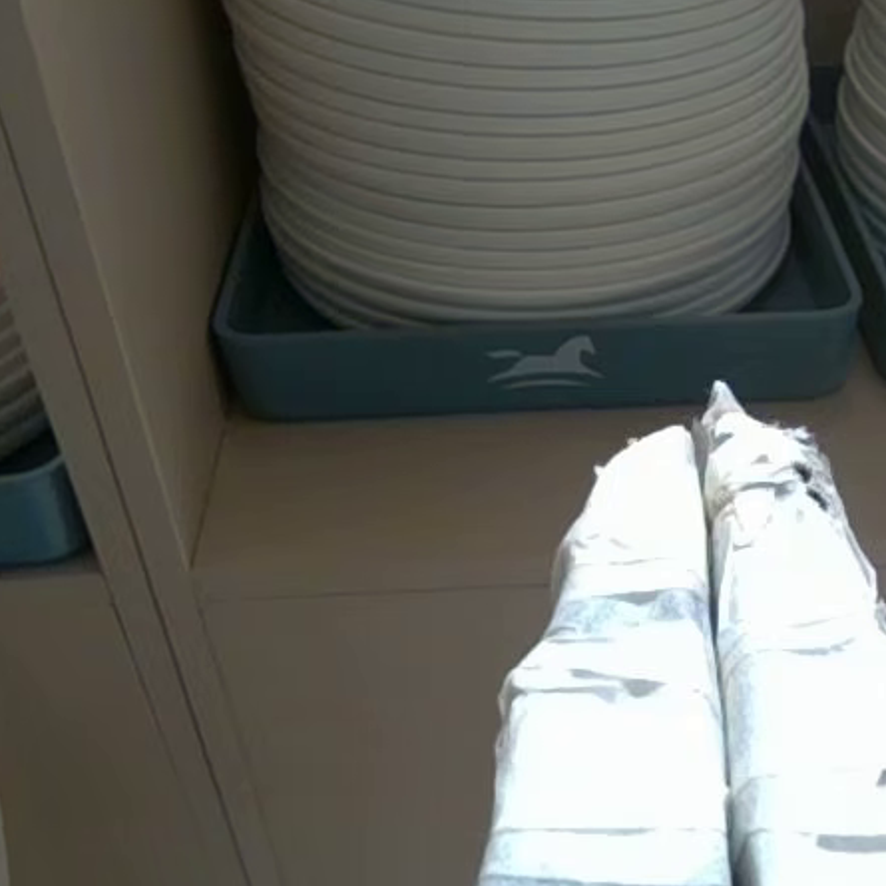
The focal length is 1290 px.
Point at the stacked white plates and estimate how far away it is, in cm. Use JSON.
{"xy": [512, 48], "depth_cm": 43.8}
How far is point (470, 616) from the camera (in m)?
0.474
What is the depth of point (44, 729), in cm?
50.1
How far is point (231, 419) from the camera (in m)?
0.518
